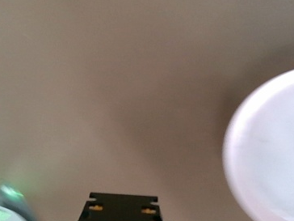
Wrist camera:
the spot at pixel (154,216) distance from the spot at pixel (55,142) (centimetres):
36.4
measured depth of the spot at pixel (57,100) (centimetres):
44.2
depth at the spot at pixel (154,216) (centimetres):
13.0
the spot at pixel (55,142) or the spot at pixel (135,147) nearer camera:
spot at pixel (135,147)
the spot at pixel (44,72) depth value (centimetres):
44.0
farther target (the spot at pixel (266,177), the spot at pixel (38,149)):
spot at pixel (38,149)
